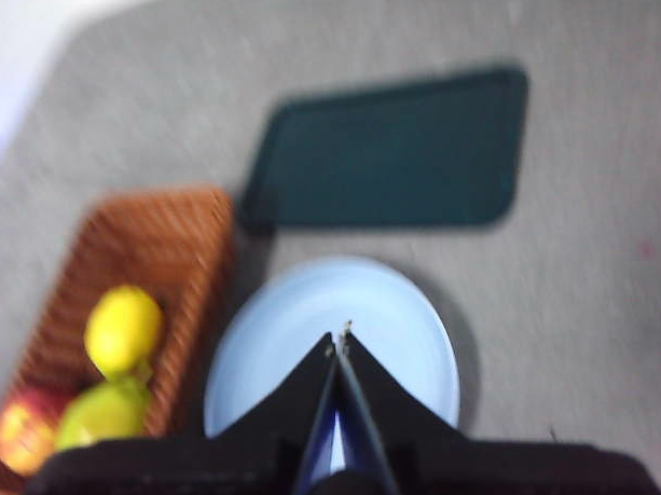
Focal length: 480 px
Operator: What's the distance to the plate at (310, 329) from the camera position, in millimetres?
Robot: 402 millimetres
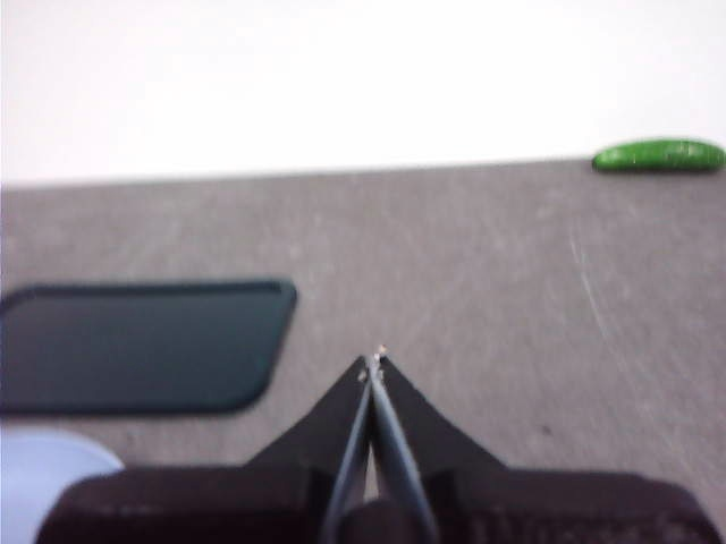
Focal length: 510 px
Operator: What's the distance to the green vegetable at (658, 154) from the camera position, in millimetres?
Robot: 676 millimetres
